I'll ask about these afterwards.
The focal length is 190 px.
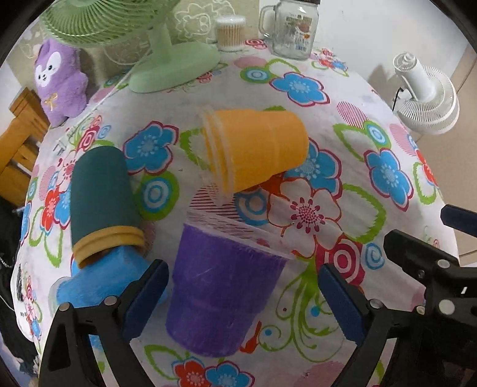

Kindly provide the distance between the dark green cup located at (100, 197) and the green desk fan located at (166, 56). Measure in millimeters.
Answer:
That's roughly 275 mm.
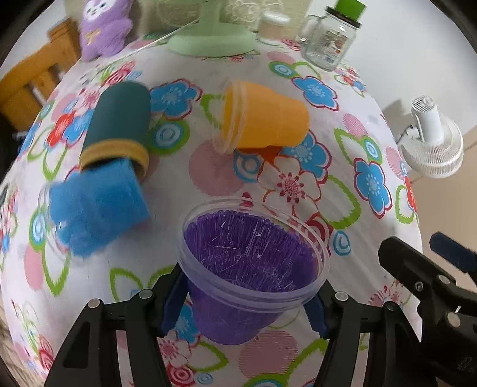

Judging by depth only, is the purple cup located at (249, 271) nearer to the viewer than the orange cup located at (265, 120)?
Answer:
yes
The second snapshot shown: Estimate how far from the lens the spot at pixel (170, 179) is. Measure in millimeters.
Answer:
Roughly 171 mm.
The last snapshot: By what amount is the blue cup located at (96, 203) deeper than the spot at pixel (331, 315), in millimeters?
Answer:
Approximately 38 mm.
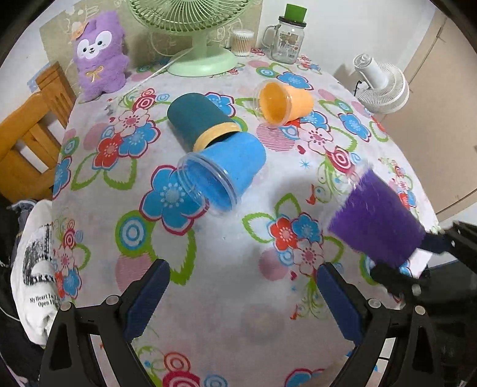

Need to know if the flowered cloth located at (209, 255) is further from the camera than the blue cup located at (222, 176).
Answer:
yes
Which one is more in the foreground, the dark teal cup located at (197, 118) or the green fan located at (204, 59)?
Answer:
The dark teal cup is closer to the camera.
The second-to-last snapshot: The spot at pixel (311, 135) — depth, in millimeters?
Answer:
Estimated at 216 mm.
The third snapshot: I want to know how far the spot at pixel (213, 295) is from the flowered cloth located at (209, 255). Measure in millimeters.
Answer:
It's about 45 mm.
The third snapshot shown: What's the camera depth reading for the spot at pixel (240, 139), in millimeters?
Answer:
Roughly 196 mm from the viewpoint.
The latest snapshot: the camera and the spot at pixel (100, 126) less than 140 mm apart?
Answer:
no
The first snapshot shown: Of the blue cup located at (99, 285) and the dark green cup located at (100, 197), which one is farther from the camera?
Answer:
The dark green cup, it's more distant.
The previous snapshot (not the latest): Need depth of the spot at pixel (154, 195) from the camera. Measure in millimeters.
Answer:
Its depth is about 163 mm.
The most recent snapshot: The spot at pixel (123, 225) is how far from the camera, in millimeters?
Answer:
Close to 197 mm.
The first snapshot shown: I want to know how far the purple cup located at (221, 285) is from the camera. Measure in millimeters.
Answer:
Maybe 81 mm.
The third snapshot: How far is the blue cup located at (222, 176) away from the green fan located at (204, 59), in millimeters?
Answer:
Best guess: 365 mm.
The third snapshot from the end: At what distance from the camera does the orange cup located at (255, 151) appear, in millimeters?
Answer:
The camera is 119 mm from the orange cup located at (255, 151).
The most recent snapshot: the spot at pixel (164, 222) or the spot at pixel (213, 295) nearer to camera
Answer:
The spot at pixel (213, 295) is closer.
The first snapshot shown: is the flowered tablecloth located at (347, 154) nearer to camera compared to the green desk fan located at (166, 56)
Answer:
yes
